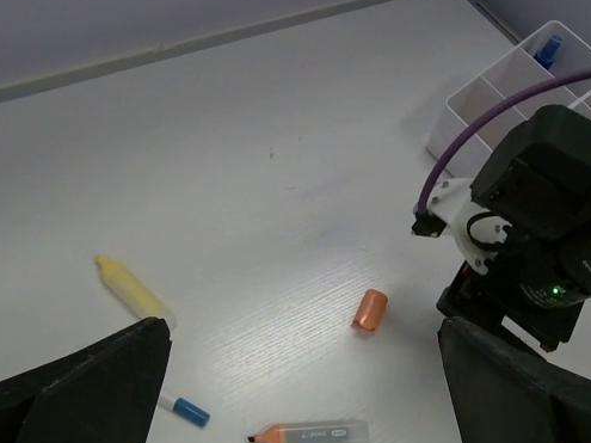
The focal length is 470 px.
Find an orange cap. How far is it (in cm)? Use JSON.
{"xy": [369, 315], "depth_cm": 44.8}
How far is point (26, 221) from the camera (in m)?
0.451
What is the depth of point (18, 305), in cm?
41.2
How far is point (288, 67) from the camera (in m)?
0.612
